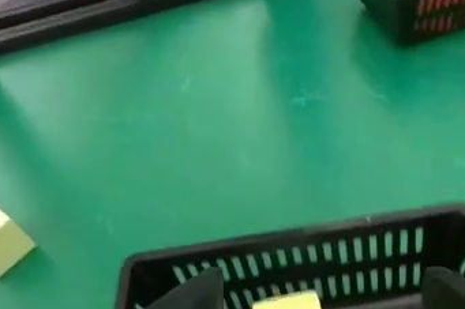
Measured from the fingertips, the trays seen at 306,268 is 9cm away.
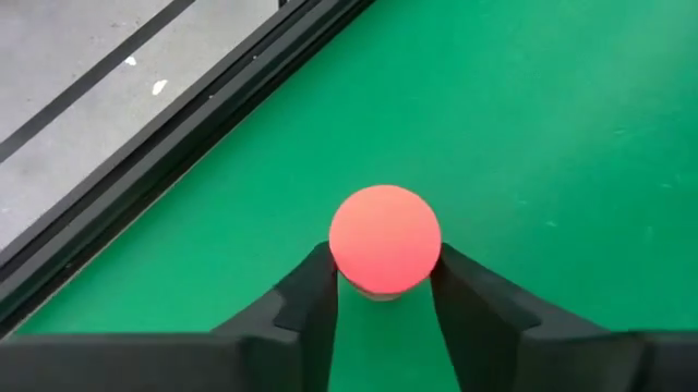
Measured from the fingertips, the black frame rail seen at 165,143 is 11cm away.
